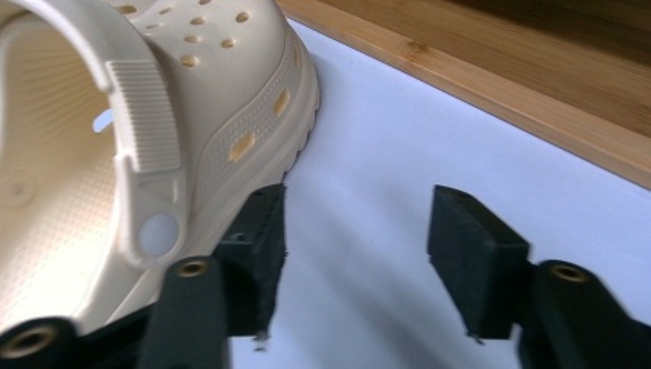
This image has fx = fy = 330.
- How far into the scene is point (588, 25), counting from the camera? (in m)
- about 0.208 m
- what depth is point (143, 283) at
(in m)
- about 0.118 m
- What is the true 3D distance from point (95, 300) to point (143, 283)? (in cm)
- about 1.5 cm
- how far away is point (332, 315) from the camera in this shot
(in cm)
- about 14.5 cm
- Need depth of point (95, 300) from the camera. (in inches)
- about 4.3 in
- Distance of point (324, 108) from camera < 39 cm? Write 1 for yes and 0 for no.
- 1
